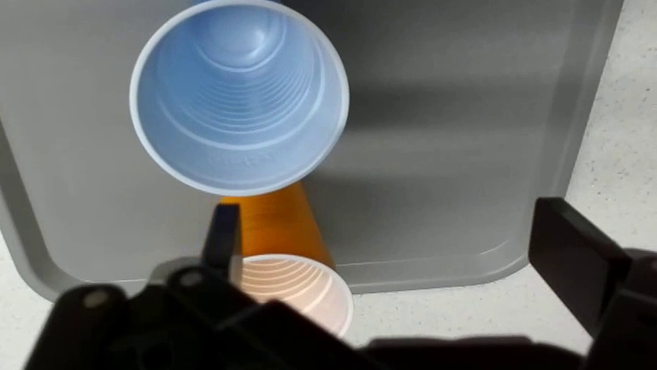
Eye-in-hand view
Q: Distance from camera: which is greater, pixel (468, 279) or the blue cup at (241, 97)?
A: pixel (468, 279)
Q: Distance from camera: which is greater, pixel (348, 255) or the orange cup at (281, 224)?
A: pixel (348, 255)
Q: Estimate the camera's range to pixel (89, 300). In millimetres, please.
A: about 103 millimetres
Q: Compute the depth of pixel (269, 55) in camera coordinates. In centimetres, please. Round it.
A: about 33 centimetres
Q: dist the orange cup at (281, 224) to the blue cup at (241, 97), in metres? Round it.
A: about 0.08 metres
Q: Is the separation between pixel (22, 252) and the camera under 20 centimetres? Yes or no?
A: no
